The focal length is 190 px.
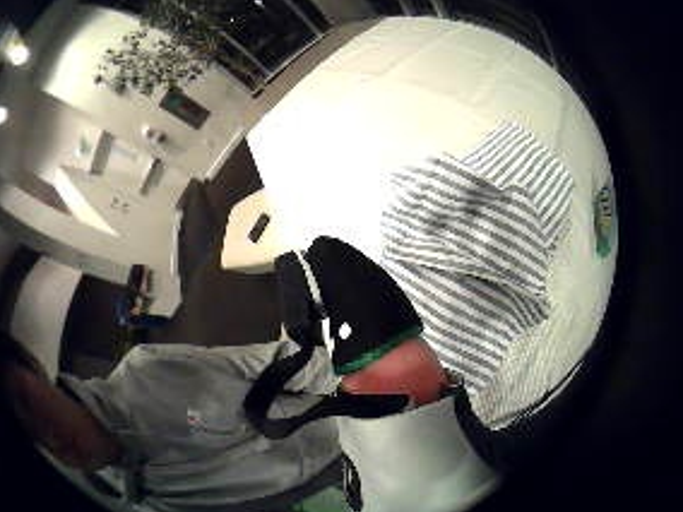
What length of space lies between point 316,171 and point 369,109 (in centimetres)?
18.3

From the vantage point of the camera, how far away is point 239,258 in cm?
90.6

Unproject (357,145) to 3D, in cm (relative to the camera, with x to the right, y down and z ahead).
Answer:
(3.8, -21.0, 32.3)

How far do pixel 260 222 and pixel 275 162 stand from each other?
0.45 metres

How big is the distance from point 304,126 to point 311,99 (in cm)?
12.4

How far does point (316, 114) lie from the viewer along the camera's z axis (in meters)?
0.41

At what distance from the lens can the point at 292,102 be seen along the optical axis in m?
0.49

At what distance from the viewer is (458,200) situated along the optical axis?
155 mm

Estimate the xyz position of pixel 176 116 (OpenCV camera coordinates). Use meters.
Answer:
(-2.010, -1.772, 1.316)

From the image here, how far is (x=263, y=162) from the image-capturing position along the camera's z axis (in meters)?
0.47

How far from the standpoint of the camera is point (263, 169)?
1.509 feet

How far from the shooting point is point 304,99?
45.8 cm

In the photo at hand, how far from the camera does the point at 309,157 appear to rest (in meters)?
0.38

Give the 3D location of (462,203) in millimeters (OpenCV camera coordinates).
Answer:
(113, -44, 155)

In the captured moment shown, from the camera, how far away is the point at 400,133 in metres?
0.28

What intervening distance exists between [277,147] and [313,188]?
236 millimetres

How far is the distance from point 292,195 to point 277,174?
0.10 meters

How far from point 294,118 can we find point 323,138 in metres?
0.19
